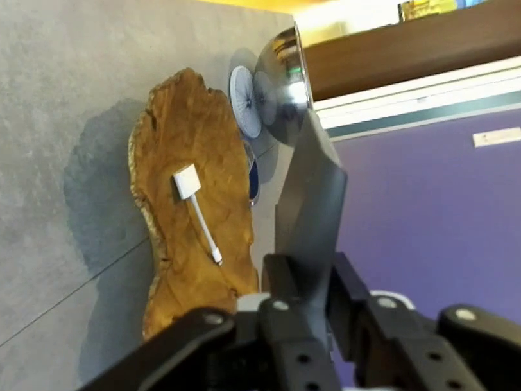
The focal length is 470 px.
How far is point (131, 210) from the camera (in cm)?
41.7
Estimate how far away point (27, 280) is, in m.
0.31
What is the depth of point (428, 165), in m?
1.47
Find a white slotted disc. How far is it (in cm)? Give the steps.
Pixel: (240, 82)
Opposite edges: (237, 67), (251, 138)
Size in the image = sqrt((251 - 237)^2 + (138 - 67)^2) = 72 px
Physical size: about 9.9 cm
Distance from the camera = focal length * physical size / size in the image = 470 * 9.9 / 72 = 64.6 cm
